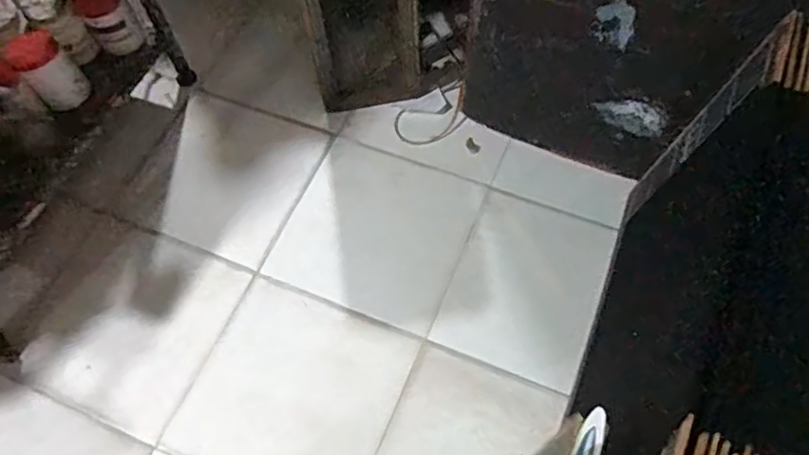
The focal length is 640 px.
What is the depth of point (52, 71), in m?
1.319
